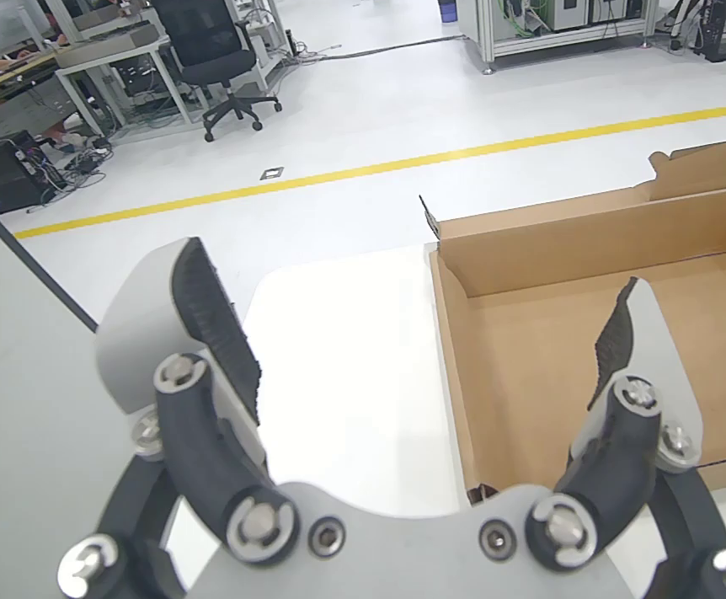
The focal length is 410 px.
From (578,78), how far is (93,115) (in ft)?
12.612

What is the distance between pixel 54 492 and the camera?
1.574 feet

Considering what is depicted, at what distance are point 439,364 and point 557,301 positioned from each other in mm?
129

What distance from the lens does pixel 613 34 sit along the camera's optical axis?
2414 millimetres

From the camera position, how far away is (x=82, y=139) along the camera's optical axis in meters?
3.363

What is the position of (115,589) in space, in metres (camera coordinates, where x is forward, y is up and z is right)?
(0.070, -0.046, -0.040)

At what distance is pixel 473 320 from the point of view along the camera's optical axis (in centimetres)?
37.9

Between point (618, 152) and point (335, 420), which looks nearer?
point (335, 420)

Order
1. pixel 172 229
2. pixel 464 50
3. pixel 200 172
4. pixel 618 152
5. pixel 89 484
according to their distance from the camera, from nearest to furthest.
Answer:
pixel 89 484
pixel 618 152
pixel 172 229
pixel 200 172
pixel 464 50

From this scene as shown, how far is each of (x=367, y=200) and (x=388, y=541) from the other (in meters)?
1.900

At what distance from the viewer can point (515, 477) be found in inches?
10.83

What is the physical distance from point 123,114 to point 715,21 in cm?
462.5

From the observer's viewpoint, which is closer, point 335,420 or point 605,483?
point 605,483

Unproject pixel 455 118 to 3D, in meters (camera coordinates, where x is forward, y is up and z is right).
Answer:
(2.272, 1.081, 0.546)

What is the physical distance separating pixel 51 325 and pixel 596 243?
0.637m

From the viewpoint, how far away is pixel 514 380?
0.326m

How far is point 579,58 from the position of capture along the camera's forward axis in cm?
247.5

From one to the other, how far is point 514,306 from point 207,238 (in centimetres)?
187.3

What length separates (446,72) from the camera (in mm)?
2826

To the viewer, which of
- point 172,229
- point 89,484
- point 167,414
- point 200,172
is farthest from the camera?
point 200,172

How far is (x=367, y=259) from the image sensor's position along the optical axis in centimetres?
48.6

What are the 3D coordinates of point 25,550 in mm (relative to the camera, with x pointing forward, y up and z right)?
(425, -246, -331)
